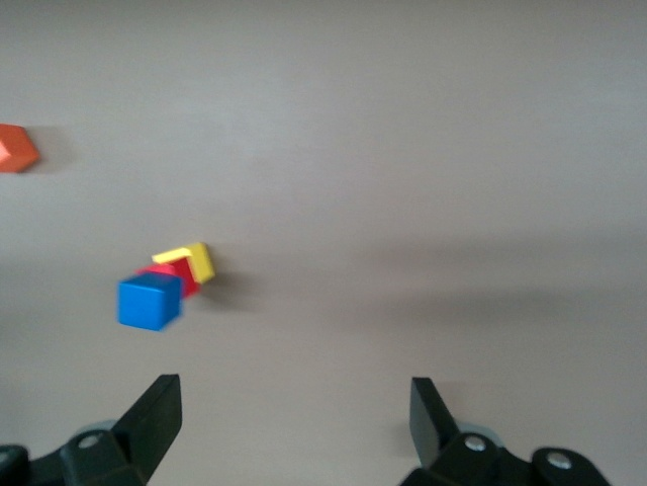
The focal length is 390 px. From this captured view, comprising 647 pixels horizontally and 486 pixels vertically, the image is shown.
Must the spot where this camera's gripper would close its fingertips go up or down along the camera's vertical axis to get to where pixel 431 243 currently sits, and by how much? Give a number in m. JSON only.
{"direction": "up", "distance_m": 0.061}

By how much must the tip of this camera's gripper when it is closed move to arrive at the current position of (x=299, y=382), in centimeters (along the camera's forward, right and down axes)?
(41.1, -2.8, 14.2)

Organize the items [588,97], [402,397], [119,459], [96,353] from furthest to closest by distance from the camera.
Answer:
1. [96,353]
2. [402,397]
3. [588,97]
4. [119,459]

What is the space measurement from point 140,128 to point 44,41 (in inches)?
6.80

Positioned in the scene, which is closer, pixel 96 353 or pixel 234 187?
pixel 234 187

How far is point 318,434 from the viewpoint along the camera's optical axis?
23.09 inches

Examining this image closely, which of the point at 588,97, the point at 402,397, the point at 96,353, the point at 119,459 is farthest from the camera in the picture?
the point at 96,353

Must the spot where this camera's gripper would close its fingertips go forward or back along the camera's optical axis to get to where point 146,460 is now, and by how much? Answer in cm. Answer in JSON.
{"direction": "back", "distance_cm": 4.0}

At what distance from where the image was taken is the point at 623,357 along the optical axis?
20.22 inches

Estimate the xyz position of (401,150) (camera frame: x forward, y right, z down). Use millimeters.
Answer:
(499, 97, -120)

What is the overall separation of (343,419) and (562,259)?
0.376 metres

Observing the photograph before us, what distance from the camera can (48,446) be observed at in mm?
649

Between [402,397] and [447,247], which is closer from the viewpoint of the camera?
[447,247]

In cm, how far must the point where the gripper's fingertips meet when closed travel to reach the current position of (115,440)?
7.1

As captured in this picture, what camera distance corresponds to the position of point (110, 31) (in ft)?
1.691

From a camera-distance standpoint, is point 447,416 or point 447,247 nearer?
point 447,416

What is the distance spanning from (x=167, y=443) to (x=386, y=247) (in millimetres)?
417

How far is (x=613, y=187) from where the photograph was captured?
47.8cm

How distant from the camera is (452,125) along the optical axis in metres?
0.487

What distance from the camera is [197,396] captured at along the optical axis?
0.598 m

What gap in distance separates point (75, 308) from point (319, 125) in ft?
1.520

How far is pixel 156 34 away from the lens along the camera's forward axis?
1.670 feet

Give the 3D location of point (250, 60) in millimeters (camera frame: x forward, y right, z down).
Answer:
(501, -98, -237)

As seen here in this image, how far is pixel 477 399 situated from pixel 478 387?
0.019 m

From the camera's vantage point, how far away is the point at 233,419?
23.56 inches

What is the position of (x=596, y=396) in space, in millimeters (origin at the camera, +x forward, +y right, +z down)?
(527, 368, 206)

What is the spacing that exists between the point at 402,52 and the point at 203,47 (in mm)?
256
